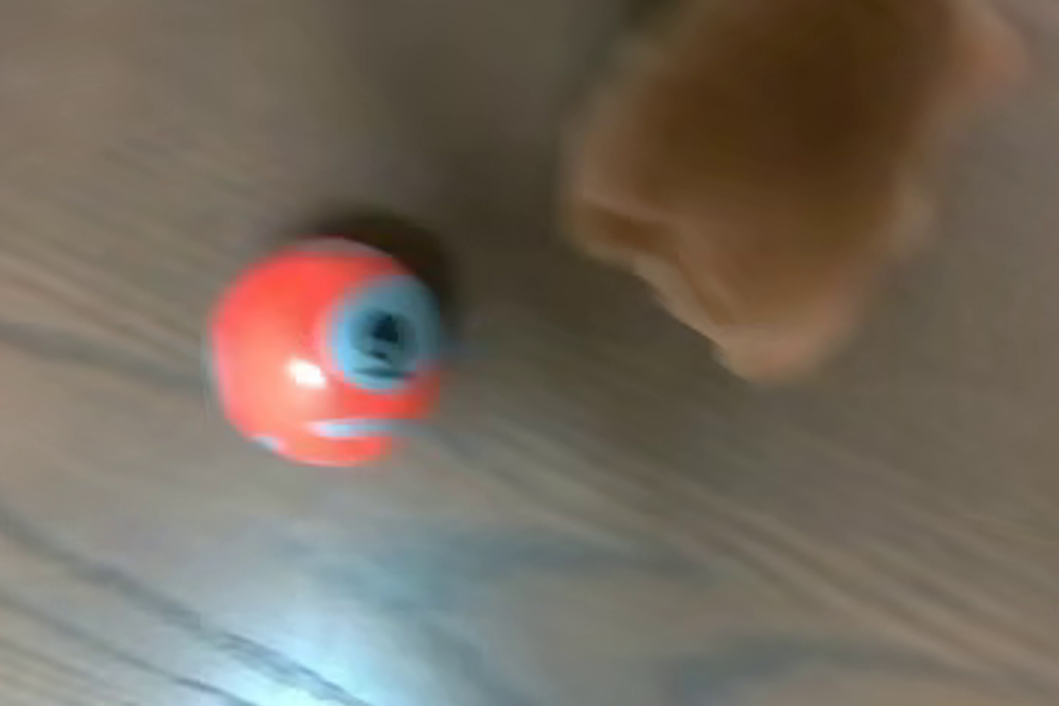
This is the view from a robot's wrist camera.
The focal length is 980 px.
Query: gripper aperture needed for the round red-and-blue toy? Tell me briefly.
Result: For the round red-and-blue toy, the width is 2.3 inches.
